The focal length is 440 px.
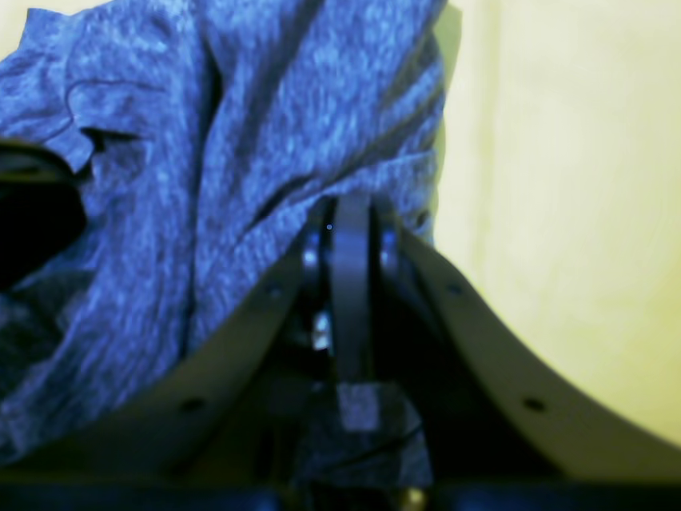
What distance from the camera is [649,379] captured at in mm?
138

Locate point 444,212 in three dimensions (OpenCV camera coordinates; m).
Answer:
(0.039, -0.016, 0.158)

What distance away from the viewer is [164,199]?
0.503 ft

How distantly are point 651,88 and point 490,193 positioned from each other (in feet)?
0.215

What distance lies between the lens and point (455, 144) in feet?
0.518

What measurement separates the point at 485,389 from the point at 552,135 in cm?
12.0

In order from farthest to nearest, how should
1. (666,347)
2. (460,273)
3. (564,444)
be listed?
(666,347)
(460,273)
(564,444)

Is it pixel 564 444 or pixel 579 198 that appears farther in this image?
pixel 579 198

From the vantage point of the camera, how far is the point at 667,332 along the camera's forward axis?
0.137 metres

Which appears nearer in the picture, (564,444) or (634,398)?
(564,444)

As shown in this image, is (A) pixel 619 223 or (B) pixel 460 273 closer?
(B) pixel 460 273

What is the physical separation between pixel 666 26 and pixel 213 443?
185mm

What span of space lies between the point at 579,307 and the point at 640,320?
0.067 feet

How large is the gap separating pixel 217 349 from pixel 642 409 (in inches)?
5.60

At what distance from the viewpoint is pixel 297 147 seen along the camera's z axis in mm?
144

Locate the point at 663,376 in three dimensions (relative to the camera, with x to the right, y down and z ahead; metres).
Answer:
(0.109, 0.041, 0.137)

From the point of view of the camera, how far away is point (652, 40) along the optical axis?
14.0 centimetres

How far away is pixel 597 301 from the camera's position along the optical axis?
0.470 feet

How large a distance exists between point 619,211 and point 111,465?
156mm

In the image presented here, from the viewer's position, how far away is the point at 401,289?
0.308 feet

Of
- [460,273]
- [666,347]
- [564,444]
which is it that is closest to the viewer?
[564,444]

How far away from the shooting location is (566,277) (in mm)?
146

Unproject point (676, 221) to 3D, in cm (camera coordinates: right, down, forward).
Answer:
(11.4, -1.1, 13.7)
